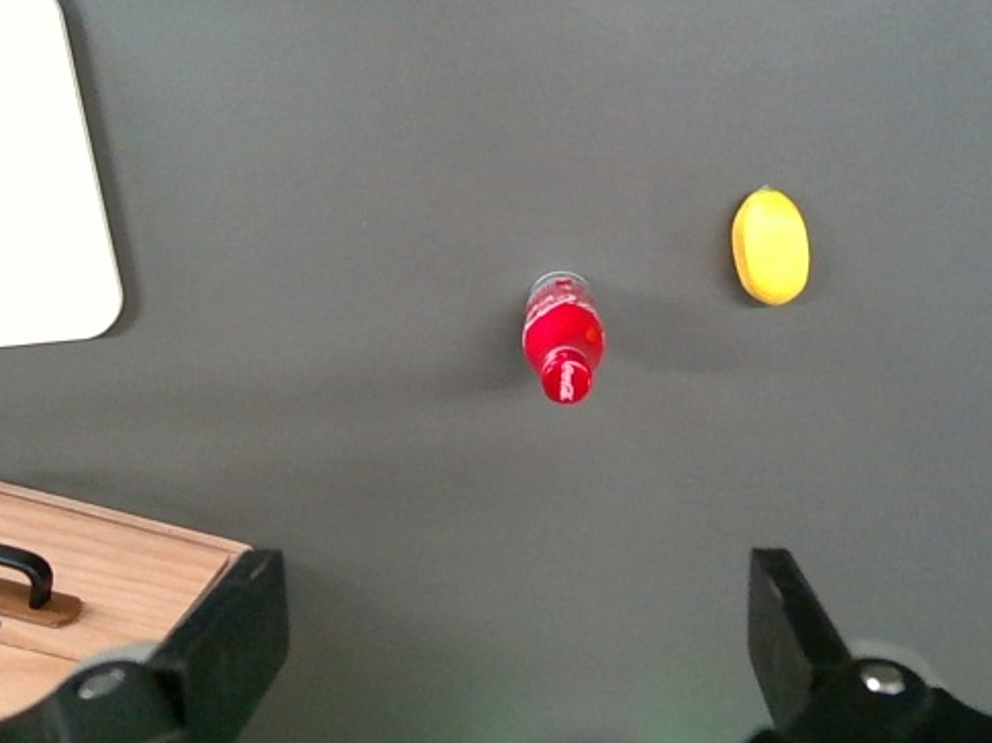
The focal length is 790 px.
State the lateral offset of the bottle at (564, 337) with respect to the gripper tips.
Answer: 0.5 inches right.
If we only count the gripper's forward direction, how far is the bottle at (564, 337) from the fingertips?
[1] 5.6 inches [2] 11.6 inches
Answer: 2
